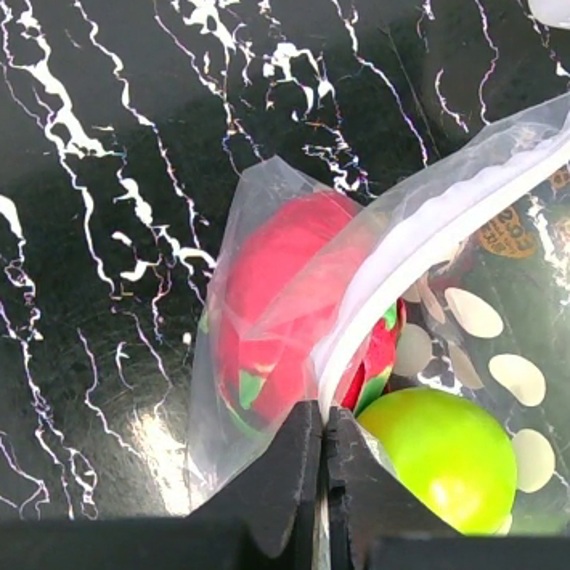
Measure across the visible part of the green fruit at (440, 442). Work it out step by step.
Real span ≈ 7.7 cm
Edge pixels: (391, 393), (509, 511)
Span in pixels = sqrt((509 - 391)^2 + (511 - 393)^2) = 167 px
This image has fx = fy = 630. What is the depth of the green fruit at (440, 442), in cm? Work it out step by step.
Distance from the camera = focal length * real span / span in pixels = 630 * 7.7 / 167 = 29.0 cm
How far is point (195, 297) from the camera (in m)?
0.363
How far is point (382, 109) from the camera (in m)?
0.371
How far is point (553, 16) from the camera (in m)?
0.360
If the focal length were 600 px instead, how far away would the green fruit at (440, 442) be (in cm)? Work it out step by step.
Distance from the camera = focal length * real span / span in pixels = 600 * 7.7 / 167 = 27.7 cm
